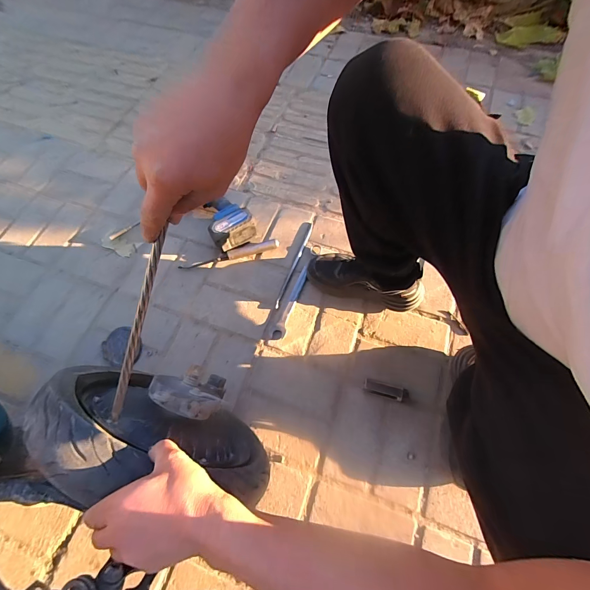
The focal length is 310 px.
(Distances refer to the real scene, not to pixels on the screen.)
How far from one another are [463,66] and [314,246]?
0.921 m

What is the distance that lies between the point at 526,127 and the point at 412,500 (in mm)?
1092

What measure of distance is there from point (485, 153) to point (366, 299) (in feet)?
1.297

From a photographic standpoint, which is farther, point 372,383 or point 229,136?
point 372,383

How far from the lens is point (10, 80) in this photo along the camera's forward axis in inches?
42.95

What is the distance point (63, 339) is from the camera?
2.337 ft

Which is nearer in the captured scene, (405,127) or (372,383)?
(405,127)

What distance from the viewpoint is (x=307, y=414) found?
64.7cm

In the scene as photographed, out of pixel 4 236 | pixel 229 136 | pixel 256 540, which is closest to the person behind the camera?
pixel 229 136

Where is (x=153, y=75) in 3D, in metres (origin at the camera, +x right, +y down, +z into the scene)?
(-0.495, -0.770, 1.087)

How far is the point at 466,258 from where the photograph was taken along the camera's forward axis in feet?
1.476

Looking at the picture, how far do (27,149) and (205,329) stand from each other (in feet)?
2.775

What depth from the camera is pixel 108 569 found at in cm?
30.8

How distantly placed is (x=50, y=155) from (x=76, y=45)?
0.553m

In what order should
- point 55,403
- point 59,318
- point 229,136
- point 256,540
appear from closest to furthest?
point 229,136 → point 256,540 → point 55,403 → point 59,318

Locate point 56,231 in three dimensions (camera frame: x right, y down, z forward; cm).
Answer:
(-64.1, -16.9, 83.3)

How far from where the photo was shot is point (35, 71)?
110.5 cm

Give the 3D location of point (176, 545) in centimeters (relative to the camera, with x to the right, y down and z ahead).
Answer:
(-10.1, 21.2, 26.3)

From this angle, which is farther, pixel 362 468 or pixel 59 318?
pixel 59 318

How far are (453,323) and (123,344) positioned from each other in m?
0.756

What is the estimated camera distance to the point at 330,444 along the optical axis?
62.2 cm

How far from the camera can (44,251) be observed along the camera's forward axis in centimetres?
81.2

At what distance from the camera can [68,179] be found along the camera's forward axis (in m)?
0.903
